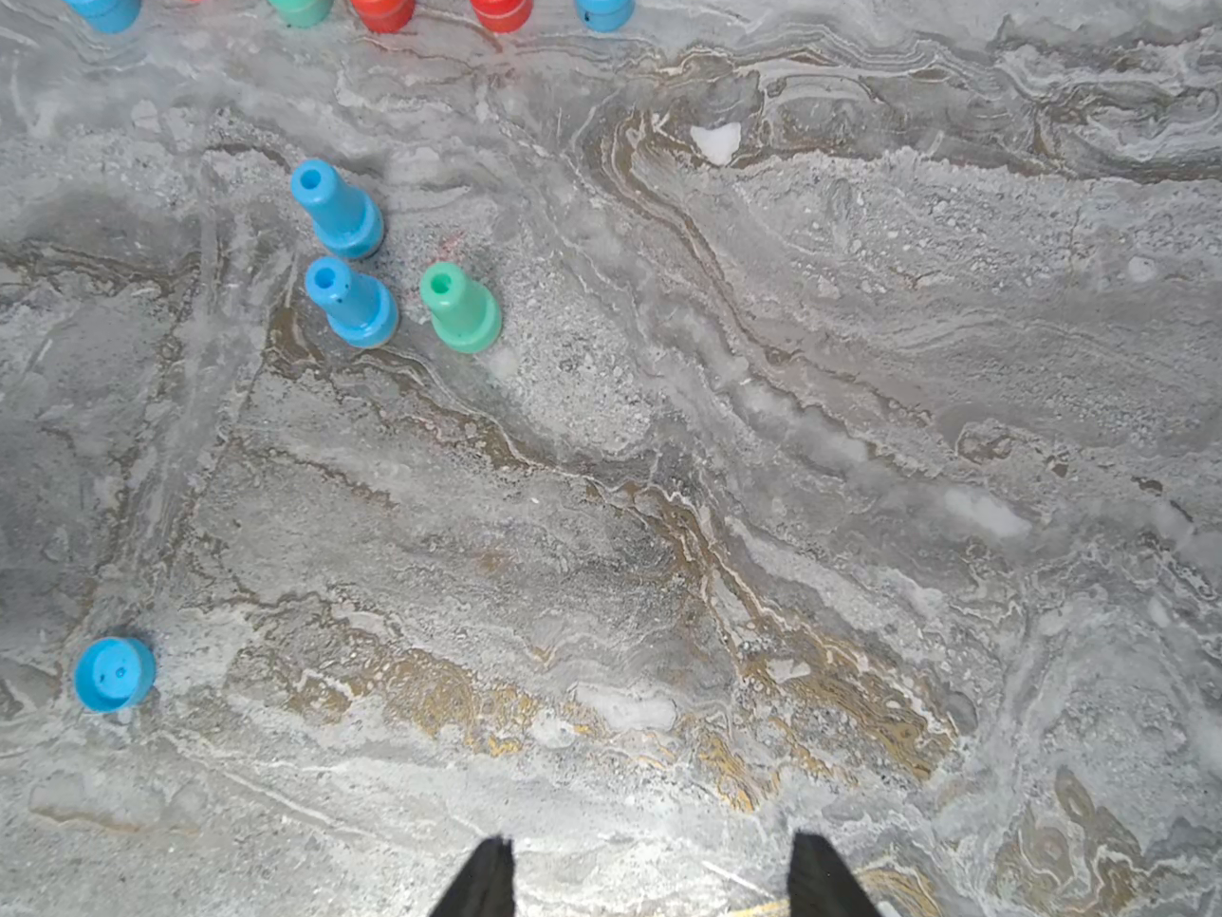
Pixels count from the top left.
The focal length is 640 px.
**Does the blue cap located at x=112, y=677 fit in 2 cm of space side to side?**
No.

